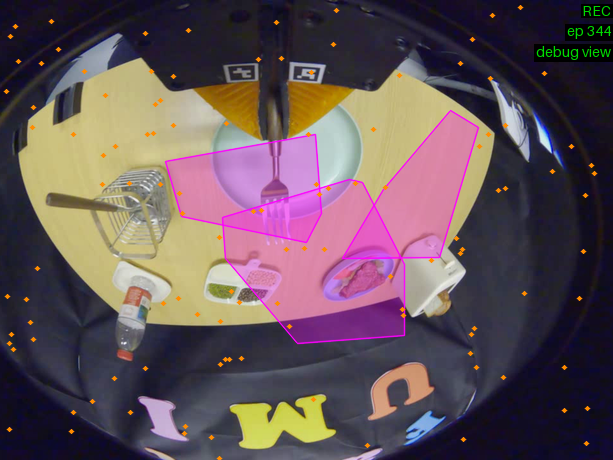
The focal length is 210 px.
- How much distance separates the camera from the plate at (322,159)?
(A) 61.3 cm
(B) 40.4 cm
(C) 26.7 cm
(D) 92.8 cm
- C
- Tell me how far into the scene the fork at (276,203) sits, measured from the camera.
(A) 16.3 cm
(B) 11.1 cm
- A
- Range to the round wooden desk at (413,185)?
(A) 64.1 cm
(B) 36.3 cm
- B
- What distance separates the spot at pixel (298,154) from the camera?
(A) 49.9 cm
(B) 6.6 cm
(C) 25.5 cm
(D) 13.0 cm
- C
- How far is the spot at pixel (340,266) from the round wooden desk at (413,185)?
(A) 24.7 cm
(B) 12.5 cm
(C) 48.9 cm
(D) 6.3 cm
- A
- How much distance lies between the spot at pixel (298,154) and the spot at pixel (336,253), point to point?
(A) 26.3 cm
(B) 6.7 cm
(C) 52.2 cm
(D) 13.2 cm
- A
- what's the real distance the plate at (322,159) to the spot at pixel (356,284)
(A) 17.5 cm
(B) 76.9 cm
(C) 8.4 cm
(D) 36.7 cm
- D
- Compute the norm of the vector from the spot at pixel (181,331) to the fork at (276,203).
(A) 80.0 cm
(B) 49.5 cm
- A
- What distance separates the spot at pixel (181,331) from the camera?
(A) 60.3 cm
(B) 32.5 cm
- A
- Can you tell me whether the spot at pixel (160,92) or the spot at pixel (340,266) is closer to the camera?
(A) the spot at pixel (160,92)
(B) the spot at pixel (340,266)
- A
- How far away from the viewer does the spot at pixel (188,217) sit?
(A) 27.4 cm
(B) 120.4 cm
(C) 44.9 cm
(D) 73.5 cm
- A
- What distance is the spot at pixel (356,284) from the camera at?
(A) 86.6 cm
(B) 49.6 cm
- B
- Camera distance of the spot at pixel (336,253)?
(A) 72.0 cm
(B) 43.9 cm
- B
